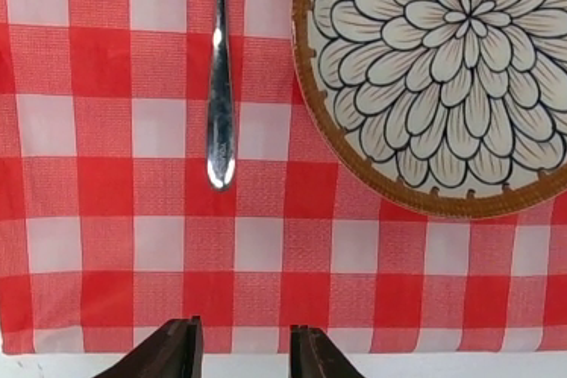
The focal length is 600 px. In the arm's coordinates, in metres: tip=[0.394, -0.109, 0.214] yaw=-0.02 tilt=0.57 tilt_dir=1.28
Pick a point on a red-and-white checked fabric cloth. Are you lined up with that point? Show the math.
Red-and-white checked fabric cloth: at (68, 6)
Going straight down, the gripper lands at: (199, 185)
Error right in the picture ≈ -0.061 m
Error up in the picture ≈ 0.091 m
Picture right, in the arm's axes = (cos(yaw), sin(yaw)) = (cos(-0.02), sin(-0.02)) = (1.000, -0.020)
Picture up, in the arm's axes = (-sin(yaw), cos(yaw)) = (0.020, 1.000)
Move = error right · picture right + error up · picture up = -0.061 · (1.000, -0.020) + 0.091 · (0.020, 1.000) = (-0.059, 0.092) m
Goal = tip + move = (0.394, -0.109) + (-0.059, 0.092) = (0.335, -0.017) m
Length of the move = √((-0.059)² + 0.092²) = 0.109 m
Lined up (within 0.02 m)? 0.109 ≥ 0.02, so no
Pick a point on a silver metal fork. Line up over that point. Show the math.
Silver metal fork: at (223, 116)
Going straight down, the gripper lands at: (199, 185)
Error right in the picture ≈ 0.013 m
Error up in the picture ≈ 0.038 m
Picture right, in the arm's axes = (cos(yaw), sin(yaw)) = (cos(-0.02), sin(-0.02)) = (1.000, -0.020)
Picture up, in the arm's axes = (-sin(yaw), cos(yaw)) = (0.020, 1.000)
Move = error right · picture right + error up · picture up = 0.013 · (1.000, -0.020) + 0.038 · (0.020, 1.000) = (0.014, 0.038) m
Goal = tip + move = (0.394, -0.109) + (0.014, 0.038) = (0.408, -0.071) m
Length of the move = √(0.014² + 0.038²) = 0.040 m
Lined up already (within 0.02 m)? 0.040 ≥ 0.02, so no
